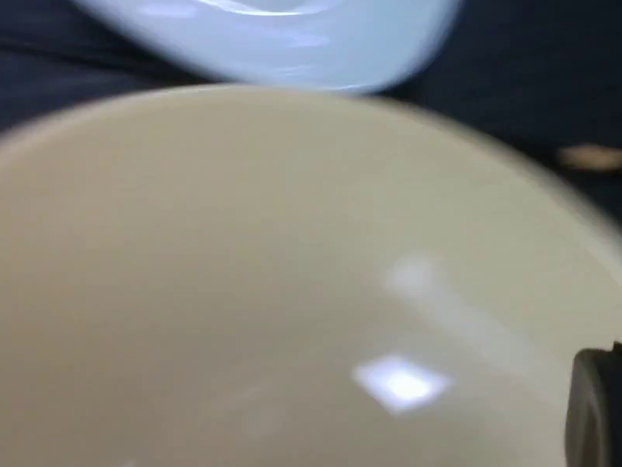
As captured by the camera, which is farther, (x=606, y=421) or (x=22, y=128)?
(x=22, y=128)

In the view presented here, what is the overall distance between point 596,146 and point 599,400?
18.7 centimetres

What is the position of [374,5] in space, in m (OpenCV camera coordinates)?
(0.022, -0.080, 0.245)

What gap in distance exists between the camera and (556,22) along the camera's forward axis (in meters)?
0.262

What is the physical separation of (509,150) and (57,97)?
0.156 meters

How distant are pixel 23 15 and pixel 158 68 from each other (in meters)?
0.043

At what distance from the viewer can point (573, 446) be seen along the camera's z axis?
11.1 cm

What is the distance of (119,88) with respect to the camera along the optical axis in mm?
233

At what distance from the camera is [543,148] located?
10.14 inches

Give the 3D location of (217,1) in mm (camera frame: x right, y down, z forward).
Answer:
(-31, -78, 240)

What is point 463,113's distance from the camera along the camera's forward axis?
0.830 feet

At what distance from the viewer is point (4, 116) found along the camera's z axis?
22.8 centimetres

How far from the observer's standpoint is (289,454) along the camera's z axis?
0.768ft

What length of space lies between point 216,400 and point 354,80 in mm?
117

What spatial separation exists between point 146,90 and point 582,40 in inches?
6.40

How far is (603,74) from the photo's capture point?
263 millimetres

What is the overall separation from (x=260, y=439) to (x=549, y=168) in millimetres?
142

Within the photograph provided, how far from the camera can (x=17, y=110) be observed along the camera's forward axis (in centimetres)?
22.9

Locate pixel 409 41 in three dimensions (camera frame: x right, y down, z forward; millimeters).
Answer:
(35, -68, 248)

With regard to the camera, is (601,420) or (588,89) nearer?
(601,420)

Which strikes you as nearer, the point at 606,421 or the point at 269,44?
the point at 606,421
